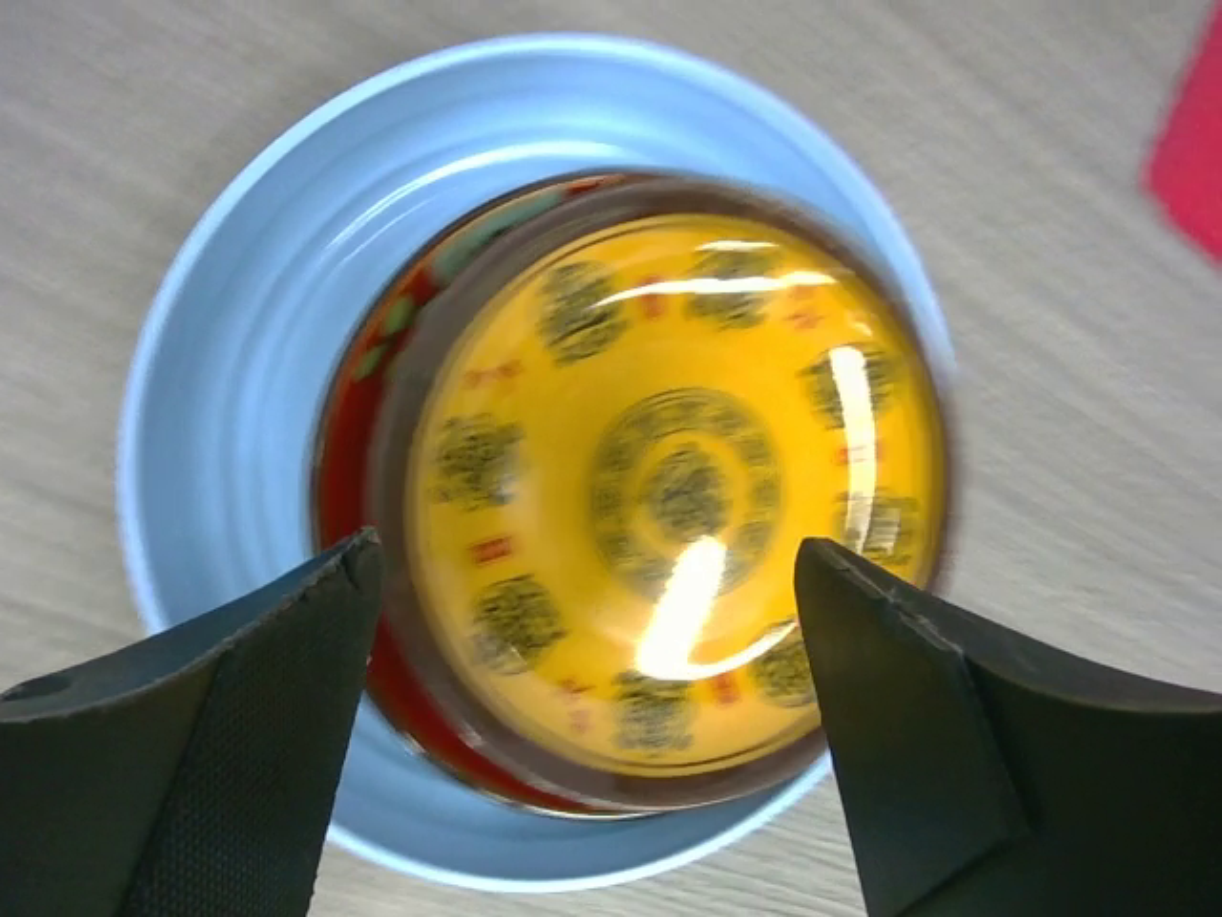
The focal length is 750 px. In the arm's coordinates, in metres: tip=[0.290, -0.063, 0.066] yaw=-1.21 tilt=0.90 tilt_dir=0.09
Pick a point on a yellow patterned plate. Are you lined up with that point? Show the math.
Yellow patterned plate: pixel (669, 488)
Where the gripper would land, going straight down: (573, 544)
Error right in the picture ≈ 0.024 m
Error up in the picture ≈ 0.011 m
Picture right, in the arm's axes = (cos(yaw), sin(yaw)) = (cos(-1.21), sin(-1.21)) = (0.353, -0.936)
Picture up, in the arm's axes = (-sin(yaw), cos(yaw)) = (0.936, 0.353)
Move = error right × picture right + error up × picture up = 0.024 × (0.353, -0.936) + 0.011 × (0.936, 0.353) = (0.019, -0.019) m
New position = tip + move = (0.290, -0.063) + (0.019, -0.019) = (0.309, -0.082) m
Distance to move = √(0.019² + (-0.019)²) = 0.027 m
Lined up (within 0.02 m)? 0.027 ≥ 0.02, so no
